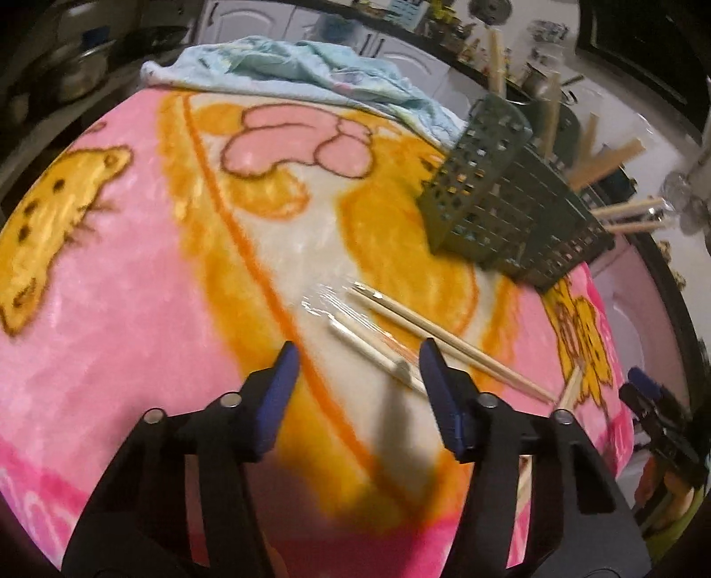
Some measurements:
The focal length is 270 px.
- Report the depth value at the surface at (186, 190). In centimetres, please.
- 14.3 centimetres
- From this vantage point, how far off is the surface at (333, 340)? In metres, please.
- 0.132 metres
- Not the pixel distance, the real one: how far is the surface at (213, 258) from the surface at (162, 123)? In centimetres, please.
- 16.6 centimetres
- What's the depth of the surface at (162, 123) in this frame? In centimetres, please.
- 16.7 centimetres
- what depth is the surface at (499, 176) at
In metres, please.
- 0.145 metres
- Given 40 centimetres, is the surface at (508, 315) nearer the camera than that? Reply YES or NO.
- YES
